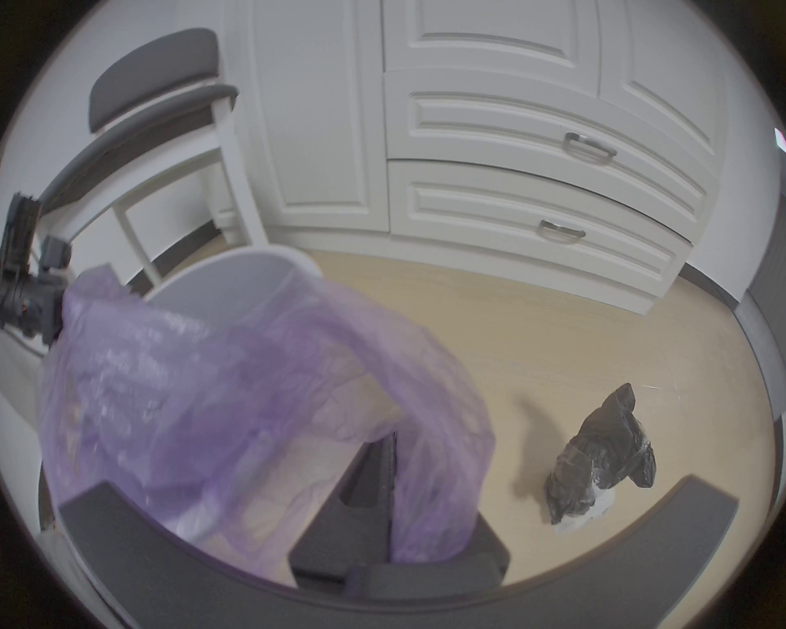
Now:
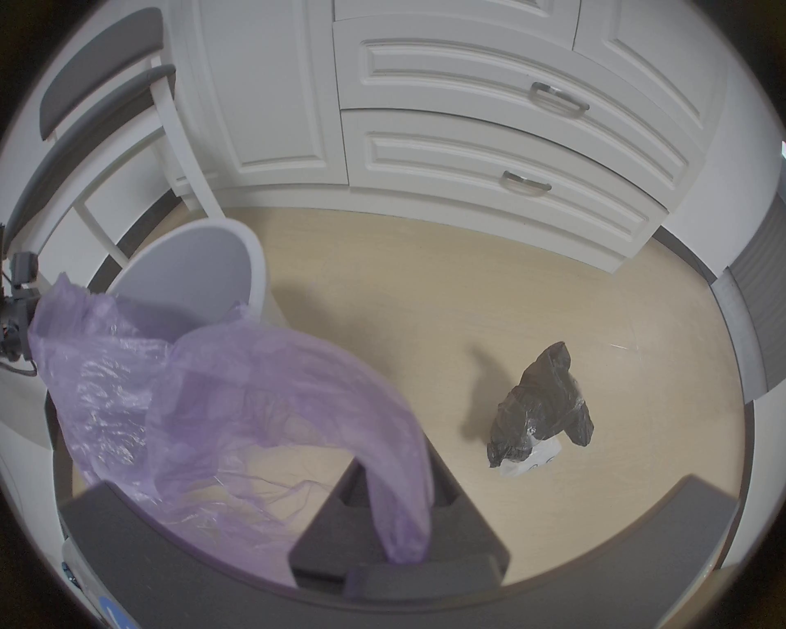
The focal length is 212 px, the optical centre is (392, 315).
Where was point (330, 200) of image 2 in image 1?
[369, 247]
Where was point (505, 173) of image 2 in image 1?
[541, 222]
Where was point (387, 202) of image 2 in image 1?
[425, 251]
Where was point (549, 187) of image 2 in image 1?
[583, 234]
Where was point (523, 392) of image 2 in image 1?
[586, 441]
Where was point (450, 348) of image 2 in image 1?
[497, 399]
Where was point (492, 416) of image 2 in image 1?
[543, 471]
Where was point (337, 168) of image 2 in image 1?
[379, 215]
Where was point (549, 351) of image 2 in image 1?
[617, 393]
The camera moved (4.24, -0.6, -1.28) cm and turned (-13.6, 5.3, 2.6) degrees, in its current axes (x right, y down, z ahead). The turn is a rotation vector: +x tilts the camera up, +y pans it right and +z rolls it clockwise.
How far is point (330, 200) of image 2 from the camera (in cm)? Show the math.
In image 1: (369, 247)
Lens distortion: too large to triangulate
Estimated depth ≈ 52.8 cm
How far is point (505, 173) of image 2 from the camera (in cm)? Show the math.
In image 1: (541, 222)
Lens distortion: too large to triangulate
Estimated depth ≈ 35.5 cm
